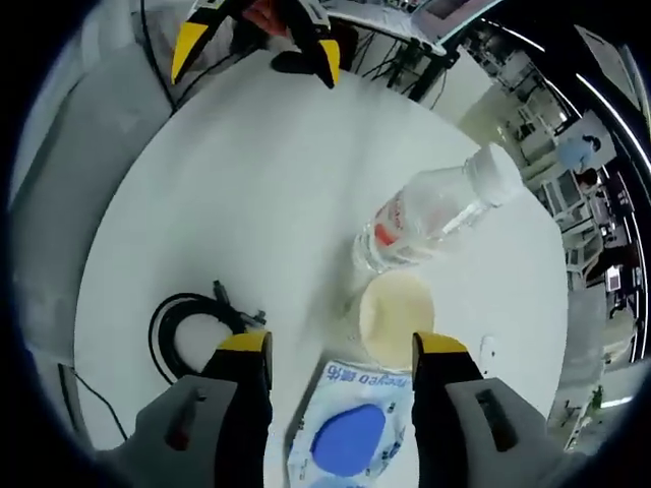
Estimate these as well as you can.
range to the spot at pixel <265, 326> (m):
0.184
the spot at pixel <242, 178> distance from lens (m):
0.227
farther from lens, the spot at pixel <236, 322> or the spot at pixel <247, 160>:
spot at pixel <247, 160>
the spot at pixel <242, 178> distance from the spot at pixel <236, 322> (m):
0.158
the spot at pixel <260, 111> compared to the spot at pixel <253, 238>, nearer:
spot at pixel <253, 238>
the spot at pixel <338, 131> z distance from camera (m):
0.292
